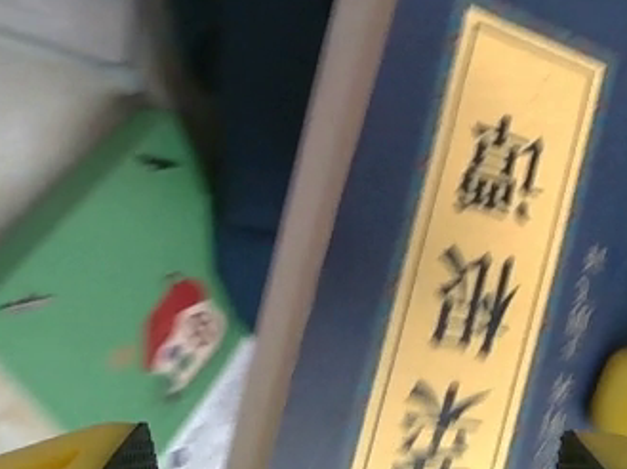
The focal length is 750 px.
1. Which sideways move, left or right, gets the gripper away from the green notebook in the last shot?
Right.
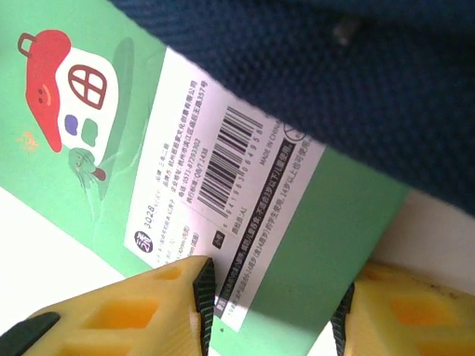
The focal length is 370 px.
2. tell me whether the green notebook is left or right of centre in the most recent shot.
Left.
